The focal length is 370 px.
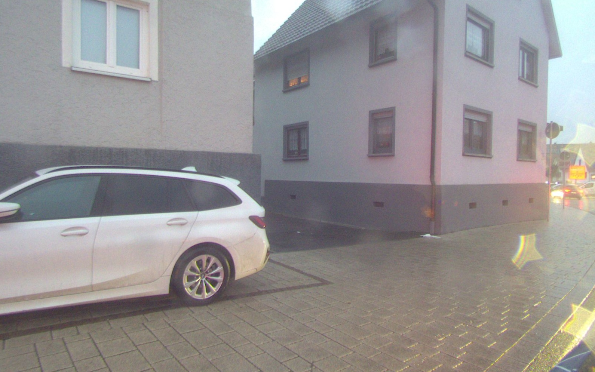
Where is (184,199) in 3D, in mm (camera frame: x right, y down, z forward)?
(-1214, 140, 3902)

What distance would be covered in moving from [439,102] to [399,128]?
1.35 meters

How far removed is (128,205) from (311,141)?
11184 mm

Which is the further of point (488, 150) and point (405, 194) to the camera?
point (488, 150)

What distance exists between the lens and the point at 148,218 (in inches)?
143

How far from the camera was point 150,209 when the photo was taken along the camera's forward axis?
12.1 feet

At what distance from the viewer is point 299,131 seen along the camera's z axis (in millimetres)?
15172

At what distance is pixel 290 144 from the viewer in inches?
618

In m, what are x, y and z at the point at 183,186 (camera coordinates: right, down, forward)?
(-1.25, 0.00, 3.97)

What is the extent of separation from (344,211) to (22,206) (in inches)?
422

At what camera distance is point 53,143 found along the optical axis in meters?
4.93

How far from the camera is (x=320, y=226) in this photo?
11329 millimetres

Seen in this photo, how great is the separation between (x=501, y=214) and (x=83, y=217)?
12710 mm

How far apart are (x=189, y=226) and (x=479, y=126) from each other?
36.6 ft

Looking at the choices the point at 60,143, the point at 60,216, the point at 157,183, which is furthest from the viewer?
the point at 60,143

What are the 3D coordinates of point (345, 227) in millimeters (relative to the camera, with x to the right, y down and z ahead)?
(1388, 1178, 10985)

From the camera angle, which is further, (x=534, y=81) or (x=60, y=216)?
(x=534, y=81)

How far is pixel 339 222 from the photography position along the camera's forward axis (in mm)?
12997

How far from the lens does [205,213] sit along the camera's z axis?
13.3 feet

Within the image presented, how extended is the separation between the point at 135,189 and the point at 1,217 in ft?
3.73

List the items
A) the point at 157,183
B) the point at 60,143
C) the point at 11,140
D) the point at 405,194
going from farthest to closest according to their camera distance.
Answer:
the point at 405,194, the point at 60,143, the point at 11,140, the point at 157,183

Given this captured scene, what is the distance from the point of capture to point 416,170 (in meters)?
10.9

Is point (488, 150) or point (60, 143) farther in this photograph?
point (488, 150)
